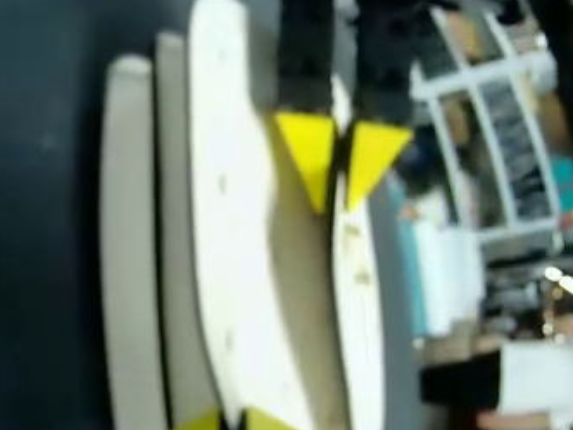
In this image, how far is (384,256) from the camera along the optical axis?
0.422m

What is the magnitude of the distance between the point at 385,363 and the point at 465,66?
112.41 inches

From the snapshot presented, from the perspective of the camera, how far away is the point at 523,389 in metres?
1.566

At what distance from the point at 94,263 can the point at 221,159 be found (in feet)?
0.218

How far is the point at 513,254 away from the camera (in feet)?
9.157

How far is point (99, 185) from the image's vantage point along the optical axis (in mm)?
138

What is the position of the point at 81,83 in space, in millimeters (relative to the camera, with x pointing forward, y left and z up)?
(140, 88, 63)

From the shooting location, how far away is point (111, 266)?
12.3 centimetres

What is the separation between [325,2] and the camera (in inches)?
4.72

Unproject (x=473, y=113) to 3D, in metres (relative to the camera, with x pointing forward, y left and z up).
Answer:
(2.613, -1.515, 0.851)

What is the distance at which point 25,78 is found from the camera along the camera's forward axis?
0.380 ft

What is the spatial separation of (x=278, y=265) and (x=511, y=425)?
2297 mm

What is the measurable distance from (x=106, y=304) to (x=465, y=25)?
325.2cm

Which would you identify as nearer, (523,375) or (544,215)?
(523,375)

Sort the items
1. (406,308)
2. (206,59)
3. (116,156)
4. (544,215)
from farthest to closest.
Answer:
(544,215), (406,308), (116,156), (206,59)

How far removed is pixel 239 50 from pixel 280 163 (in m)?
0.048

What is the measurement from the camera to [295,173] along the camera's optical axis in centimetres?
15.3

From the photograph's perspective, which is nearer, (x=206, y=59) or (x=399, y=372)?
(x=206, y=59)

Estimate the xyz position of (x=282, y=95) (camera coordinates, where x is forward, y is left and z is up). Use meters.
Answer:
(0.129, 0.001, 0.043)

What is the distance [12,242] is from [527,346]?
2.196m

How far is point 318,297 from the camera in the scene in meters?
0.143

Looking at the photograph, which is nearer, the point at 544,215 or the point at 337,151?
the point at 337,151

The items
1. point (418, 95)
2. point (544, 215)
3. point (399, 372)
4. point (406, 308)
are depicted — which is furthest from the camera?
point (418, 95)
